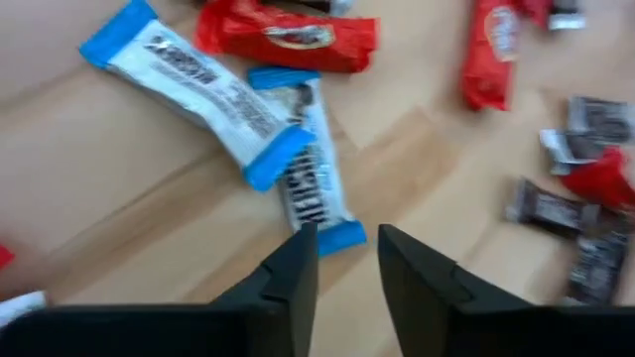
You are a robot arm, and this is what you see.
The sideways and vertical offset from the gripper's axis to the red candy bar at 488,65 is 9 centimeters right and 6 centimeters up.
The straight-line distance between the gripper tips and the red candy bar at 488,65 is 14 centimeters.
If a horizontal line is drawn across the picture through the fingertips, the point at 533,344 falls below it.
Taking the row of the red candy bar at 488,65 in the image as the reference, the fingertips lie below it.
